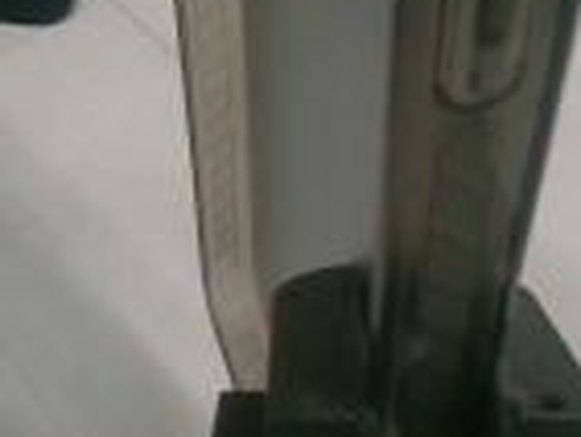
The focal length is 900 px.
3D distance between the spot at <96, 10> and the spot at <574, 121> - 157 mm
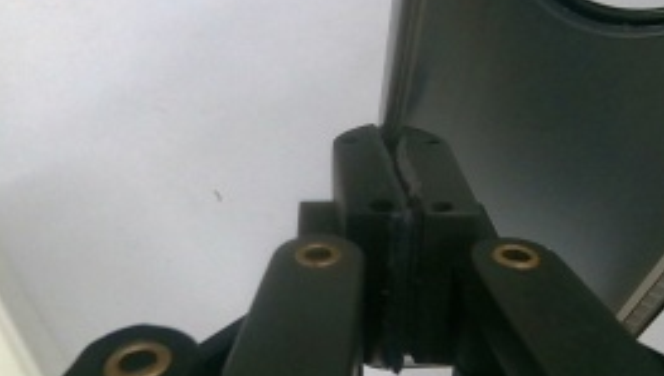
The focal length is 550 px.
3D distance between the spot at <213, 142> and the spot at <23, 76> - 103 mm
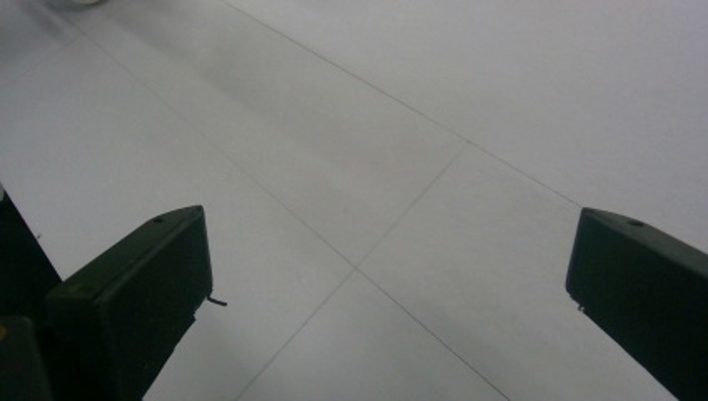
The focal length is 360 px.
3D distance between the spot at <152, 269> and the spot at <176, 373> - 129 mm
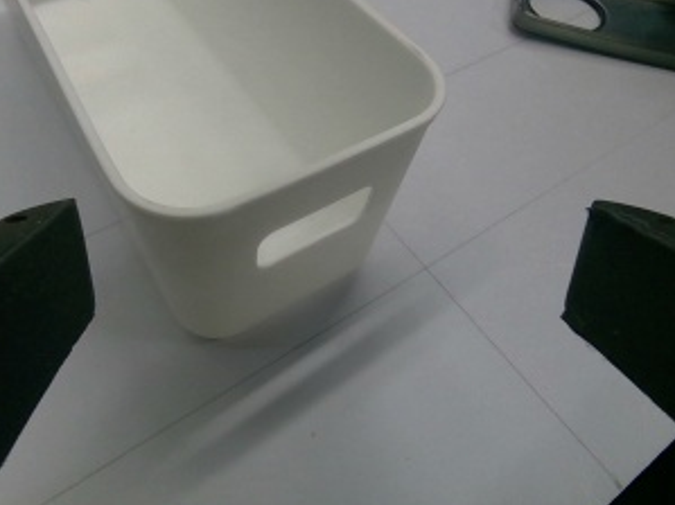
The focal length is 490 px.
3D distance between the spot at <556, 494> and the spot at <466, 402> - 42 mm
